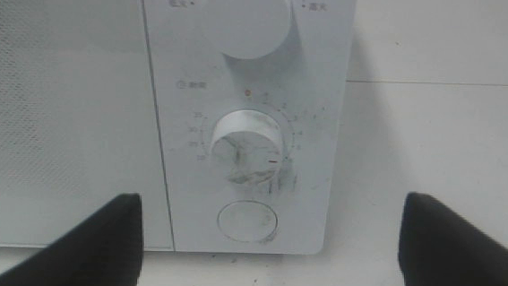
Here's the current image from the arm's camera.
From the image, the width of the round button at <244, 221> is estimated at 0.04 metres.
